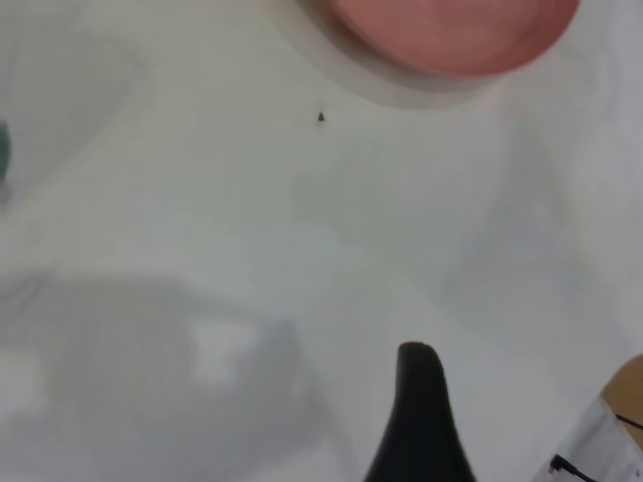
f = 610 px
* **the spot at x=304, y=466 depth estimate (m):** 0.316
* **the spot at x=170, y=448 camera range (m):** 0.292
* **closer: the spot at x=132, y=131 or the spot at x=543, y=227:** spot at x=132, y=131
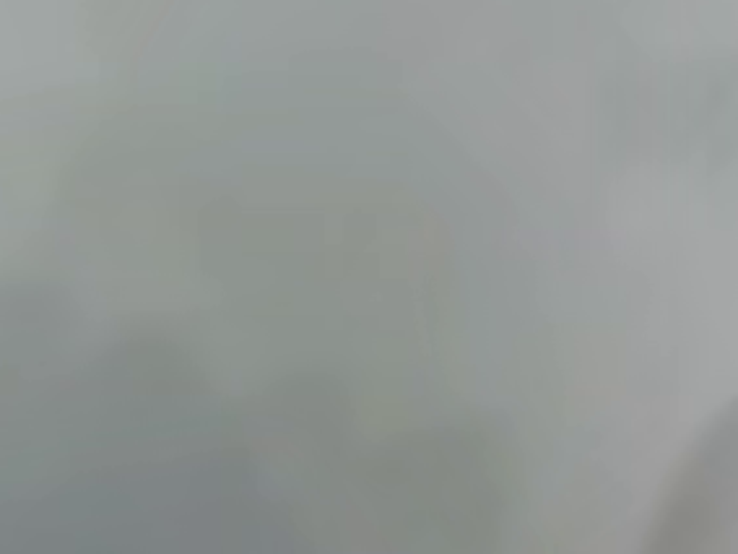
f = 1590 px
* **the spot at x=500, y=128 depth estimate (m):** 0.410
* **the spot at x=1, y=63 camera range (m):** 0.432
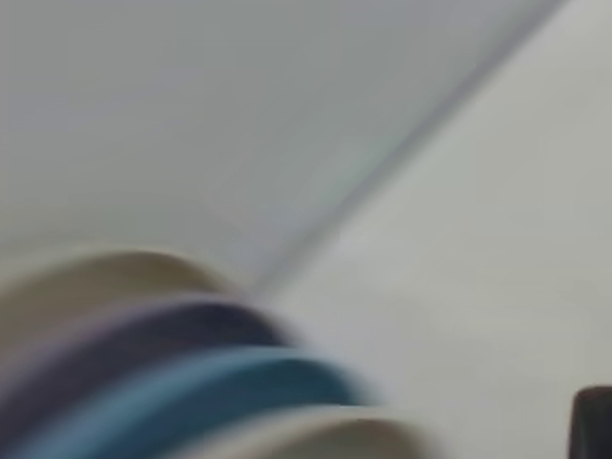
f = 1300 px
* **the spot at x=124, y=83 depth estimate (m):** 0.448
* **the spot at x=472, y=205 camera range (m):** 0.612
